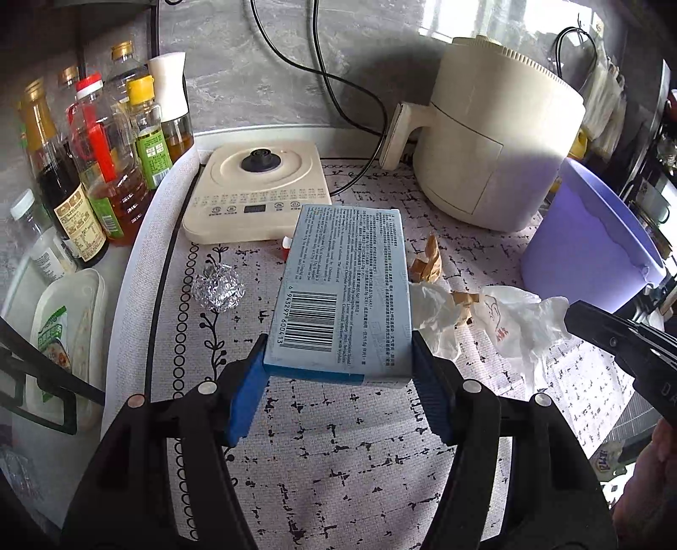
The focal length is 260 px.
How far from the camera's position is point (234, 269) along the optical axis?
252 mm

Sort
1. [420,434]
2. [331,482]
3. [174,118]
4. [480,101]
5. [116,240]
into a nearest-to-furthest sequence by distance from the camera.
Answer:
[331,482] < [420,434] < [480,101] < [116,240] < [174,118]

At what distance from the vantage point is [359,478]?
144mm

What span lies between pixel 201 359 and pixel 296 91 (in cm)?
39.8

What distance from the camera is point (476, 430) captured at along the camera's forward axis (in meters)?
0.056

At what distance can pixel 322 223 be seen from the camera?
0.150m

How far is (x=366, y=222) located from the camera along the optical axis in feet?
0.497

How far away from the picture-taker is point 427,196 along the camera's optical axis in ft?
1.161

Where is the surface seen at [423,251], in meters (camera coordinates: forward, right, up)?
(0.297, 0.102, 0.023)

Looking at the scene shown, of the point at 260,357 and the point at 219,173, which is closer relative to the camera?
the point at 260,357

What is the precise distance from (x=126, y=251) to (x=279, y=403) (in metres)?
0.262

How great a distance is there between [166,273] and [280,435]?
19.9 cm

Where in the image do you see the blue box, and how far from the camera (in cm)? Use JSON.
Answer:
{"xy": [343, 292], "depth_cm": 12.5}

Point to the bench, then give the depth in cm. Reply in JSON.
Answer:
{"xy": [339, 444], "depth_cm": 16.0}

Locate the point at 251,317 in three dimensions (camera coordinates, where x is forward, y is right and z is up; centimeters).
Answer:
(22.0, -7.6, -4.0)

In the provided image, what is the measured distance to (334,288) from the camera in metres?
0.125

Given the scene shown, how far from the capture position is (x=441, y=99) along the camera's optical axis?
0.275 m

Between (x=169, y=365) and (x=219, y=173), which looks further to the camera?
(x=219, y=173)

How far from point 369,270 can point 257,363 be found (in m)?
0.070
